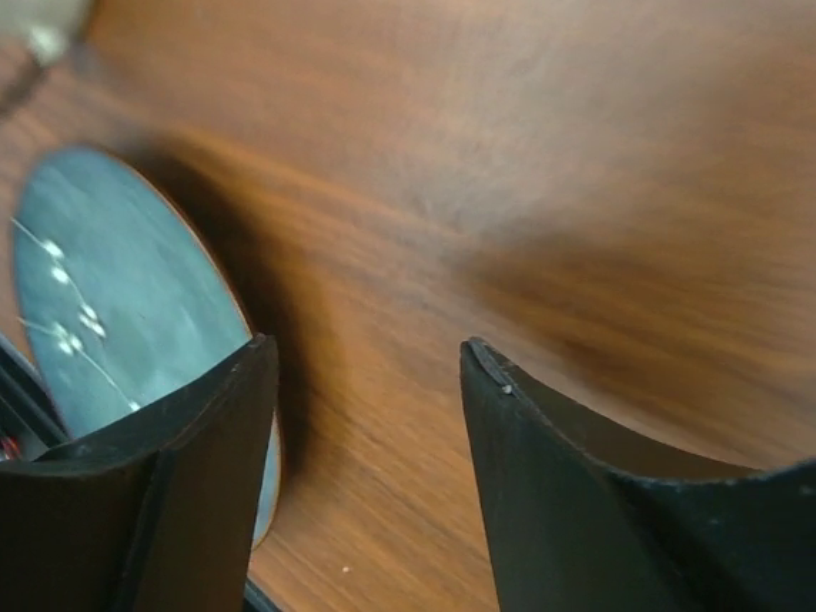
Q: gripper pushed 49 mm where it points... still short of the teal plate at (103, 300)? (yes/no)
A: yes
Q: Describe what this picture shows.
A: Two dark gripper fingers reach over a brown surface with wood grain, with a blue-green plate with white floral decoration at the left.
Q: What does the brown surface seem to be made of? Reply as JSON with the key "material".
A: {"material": "wood"}
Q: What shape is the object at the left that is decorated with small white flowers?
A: It is round and flat, looking like an oval from this angle.
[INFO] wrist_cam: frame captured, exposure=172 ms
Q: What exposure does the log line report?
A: 172 ms
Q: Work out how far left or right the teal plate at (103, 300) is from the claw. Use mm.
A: 133 mm left
